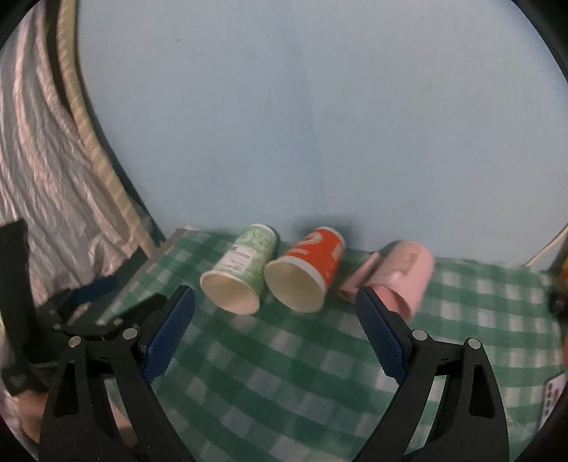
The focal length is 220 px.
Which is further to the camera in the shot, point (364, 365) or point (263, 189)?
point (263, 189)

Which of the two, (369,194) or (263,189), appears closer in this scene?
(369,194)

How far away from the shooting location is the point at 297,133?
0.880 ft

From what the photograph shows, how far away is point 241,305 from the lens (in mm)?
293

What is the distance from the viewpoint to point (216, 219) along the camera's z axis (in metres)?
0.444

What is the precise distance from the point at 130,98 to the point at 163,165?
0.172 meters

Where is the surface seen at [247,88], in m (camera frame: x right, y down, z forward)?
(-0.039, -0.194, 0.248)

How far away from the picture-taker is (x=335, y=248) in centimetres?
29.3

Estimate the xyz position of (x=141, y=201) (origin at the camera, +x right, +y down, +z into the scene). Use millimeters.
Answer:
(-378, -88, 526)

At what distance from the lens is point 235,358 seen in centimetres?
24.8

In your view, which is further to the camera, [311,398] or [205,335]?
[205,335]

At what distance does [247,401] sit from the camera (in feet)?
0.653

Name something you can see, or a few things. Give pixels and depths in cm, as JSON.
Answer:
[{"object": "pink cup", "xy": [403, 272], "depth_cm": 21.3}, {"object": "red cup", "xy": [307, 272], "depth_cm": 24.3}]

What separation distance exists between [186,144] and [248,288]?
10.72 inches

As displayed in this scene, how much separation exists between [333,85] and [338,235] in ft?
0.673

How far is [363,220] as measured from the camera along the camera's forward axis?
1.016 ft

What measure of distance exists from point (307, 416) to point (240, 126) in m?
0.384

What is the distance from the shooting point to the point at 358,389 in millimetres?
189
